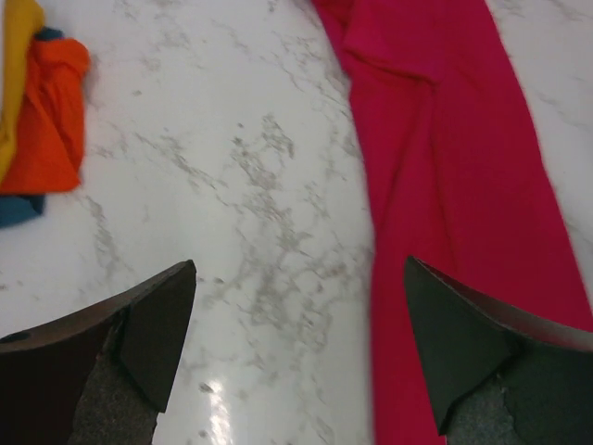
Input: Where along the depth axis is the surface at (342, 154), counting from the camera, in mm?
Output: 382 mm.
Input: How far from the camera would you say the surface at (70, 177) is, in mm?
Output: 351 mm.
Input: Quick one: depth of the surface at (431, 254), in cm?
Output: 33.6 cm.
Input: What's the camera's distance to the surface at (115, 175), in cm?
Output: 36.5 cm.
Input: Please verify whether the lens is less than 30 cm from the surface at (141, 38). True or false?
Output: False.
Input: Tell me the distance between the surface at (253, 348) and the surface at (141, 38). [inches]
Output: 15.0 in.
